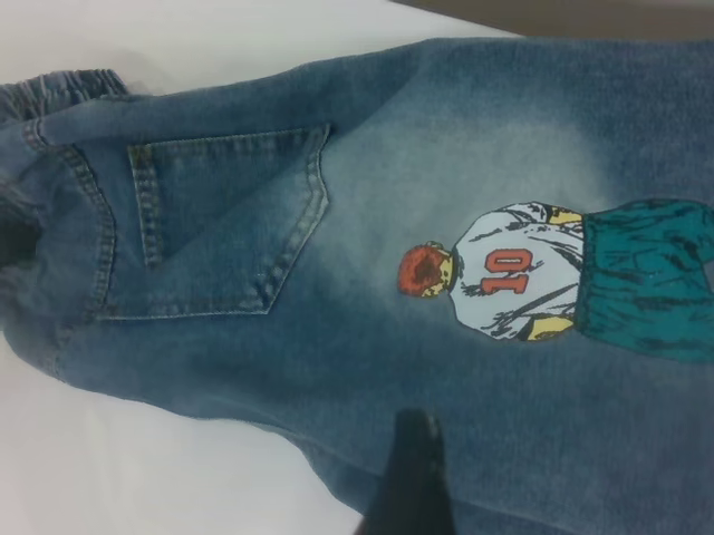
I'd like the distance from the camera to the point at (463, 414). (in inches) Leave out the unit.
11.0

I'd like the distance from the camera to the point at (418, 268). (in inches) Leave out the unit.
11.7

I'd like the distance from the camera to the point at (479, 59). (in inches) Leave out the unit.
12.1

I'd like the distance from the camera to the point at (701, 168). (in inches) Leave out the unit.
10.3

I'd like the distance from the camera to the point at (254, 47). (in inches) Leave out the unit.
16.9

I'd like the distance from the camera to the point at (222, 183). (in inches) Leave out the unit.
14.3

